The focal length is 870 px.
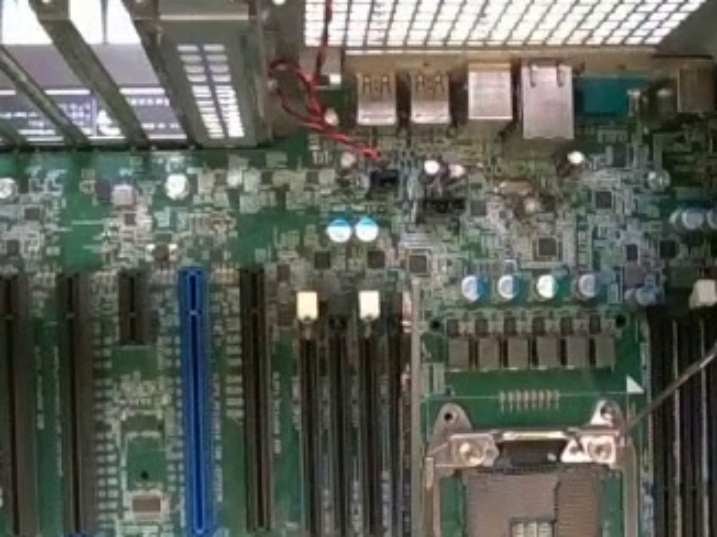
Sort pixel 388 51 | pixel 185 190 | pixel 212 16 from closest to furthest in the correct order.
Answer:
pixel 212 16
pixel 388 51
pixel 185 190

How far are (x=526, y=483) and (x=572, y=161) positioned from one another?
0.11 meters

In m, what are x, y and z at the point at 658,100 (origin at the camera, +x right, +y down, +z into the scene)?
(0.104, -0.058, 0.312)

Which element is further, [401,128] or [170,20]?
[401,128]

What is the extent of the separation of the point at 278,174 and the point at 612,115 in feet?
0.39

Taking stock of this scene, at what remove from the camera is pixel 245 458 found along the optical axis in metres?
0.29

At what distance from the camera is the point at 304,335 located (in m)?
0.30

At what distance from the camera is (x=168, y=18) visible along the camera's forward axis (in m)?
0.20

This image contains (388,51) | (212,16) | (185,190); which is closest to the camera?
(212,16)

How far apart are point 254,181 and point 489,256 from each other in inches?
3.40

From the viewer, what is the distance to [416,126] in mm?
301

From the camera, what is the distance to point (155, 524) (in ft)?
0.95

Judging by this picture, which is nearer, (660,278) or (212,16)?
(212,16)

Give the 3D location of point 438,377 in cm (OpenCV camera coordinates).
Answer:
(2.8, 3.8, 30.3)

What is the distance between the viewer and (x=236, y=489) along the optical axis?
0.961 ft

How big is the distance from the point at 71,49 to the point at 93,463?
0.14 meters

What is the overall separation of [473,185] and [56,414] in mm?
166

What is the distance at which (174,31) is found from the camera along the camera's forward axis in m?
0.20

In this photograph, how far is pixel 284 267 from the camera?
30.4 centimetres

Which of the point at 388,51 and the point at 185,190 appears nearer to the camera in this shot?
the point at 388,51

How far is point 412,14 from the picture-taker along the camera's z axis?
0.25 meters

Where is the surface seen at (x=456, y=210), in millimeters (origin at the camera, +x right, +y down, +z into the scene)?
(33, -19, 301)

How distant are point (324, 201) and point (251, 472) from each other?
3.81 inches
